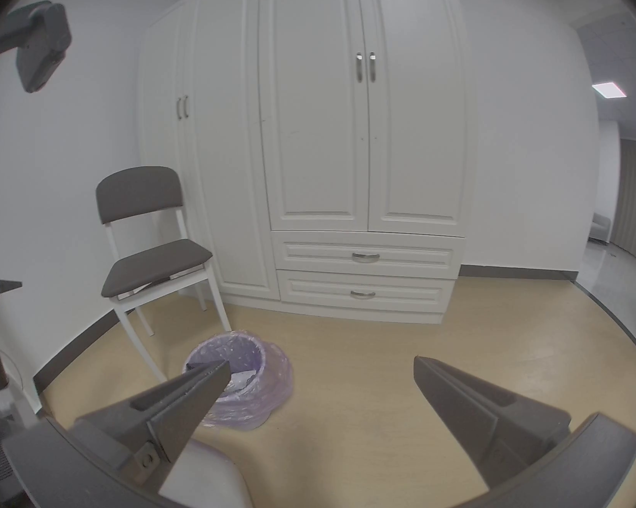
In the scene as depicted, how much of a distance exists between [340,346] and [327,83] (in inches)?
39.76

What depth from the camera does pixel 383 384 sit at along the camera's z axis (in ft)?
1.980

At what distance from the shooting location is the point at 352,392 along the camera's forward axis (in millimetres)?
583

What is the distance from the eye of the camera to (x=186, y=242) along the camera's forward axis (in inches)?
30.59

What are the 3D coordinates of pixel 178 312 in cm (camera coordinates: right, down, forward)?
(-83.0, 34.1, 100.3)

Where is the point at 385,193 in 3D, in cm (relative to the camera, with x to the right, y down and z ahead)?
(24.3, -22.1, 68.9)

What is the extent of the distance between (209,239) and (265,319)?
1.626 ft

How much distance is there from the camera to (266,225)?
834 millimetres

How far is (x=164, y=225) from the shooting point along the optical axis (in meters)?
0.952

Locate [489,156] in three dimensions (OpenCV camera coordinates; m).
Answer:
(1.056, -0.617, 0.927)

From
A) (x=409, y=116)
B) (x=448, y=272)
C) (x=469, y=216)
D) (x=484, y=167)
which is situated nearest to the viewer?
(x=409, y=116)

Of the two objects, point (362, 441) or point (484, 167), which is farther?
point (484, 167)

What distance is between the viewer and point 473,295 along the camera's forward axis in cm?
104.3

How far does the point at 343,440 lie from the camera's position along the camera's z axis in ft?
1.423

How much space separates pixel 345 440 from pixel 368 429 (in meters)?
0.078

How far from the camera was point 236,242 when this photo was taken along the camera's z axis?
0.901 metres

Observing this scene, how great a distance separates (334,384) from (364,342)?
0.796 feet

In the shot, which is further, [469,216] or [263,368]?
[469,216]

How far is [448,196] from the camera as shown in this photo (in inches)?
24.99

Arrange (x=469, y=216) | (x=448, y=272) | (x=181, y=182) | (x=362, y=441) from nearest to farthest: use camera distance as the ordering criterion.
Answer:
(x=362, y=441) < (x=469, y=216) < (x=448, y=272) < (x=181, y=182)

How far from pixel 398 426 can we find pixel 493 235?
4.353 feet

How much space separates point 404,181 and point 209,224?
0.875 meters

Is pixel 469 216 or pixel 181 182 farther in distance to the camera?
pixel 181 182
